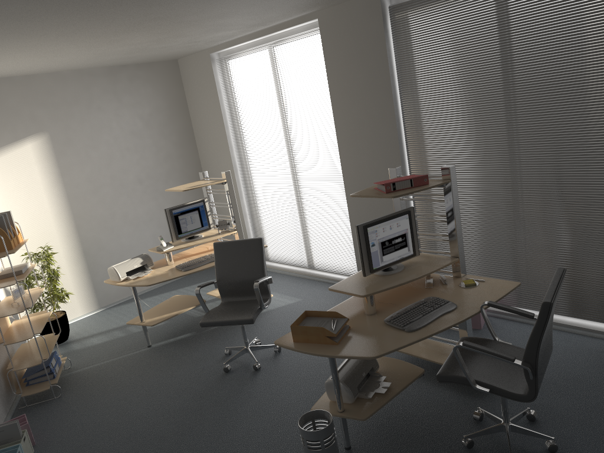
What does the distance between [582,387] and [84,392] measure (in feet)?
13.3

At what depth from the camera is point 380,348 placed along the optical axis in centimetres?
305

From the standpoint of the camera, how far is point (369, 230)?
361cm

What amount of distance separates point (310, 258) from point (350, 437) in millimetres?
3255

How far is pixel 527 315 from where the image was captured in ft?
10.3

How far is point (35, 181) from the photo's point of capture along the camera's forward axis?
6175 mm

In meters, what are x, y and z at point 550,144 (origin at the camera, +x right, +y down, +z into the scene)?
(1.91, -0.63, 4.03)

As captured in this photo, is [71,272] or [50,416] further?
[71,272]

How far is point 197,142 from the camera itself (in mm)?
7550

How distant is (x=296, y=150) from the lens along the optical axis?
615cm

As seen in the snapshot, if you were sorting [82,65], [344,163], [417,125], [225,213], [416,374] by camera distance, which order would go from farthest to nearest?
[225,213] → [82,65] → [344,163] → [417,125] → [416,374]

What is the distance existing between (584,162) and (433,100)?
1.37 meters

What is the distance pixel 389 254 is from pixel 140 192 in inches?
173

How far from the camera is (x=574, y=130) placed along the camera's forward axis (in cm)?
388

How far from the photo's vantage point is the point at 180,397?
171 inches

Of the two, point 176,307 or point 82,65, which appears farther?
point 82,65

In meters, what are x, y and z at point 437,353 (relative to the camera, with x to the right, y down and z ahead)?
(1.05, 0.98, 4.04)

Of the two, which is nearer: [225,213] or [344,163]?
[344,163]

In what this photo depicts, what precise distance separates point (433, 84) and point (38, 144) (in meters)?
4.55

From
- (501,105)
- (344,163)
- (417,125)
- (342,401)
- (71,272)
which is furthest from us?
(71,272)

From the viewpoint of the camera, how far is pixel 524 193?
430 centimetres

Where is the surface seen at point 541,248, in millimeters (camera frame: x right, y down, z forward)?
(1981, 178, 4322)

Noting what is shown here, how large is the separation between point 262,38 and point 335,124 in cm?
149
